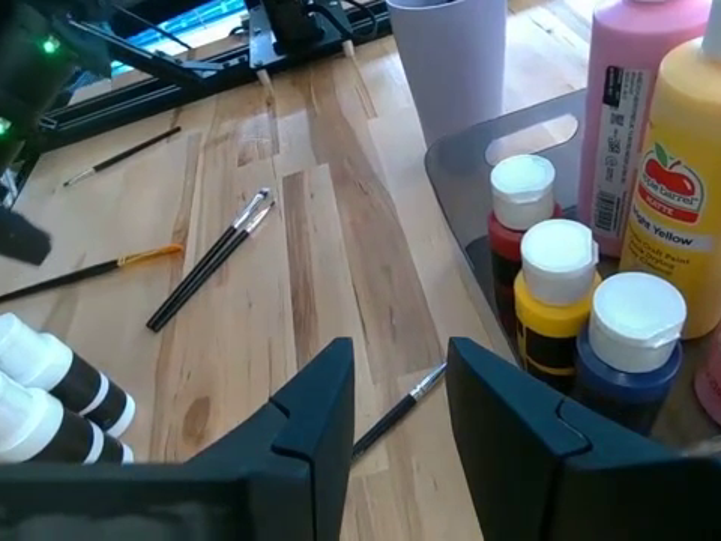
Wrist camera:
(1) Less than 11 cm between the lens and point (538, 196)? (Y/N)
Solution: N
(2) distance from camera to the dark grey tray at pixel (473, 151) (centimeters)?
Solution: ~28 cm
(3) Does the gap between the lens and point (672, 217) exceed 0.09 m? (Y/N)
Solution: Y
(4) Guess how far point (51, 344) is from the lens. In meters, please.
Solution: ~0.26 m
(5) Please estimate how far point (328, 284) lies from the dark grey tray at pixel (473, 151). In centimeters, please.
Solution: ~13 cm
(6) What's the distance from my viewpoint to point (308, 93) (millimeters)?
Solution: ~533 mm
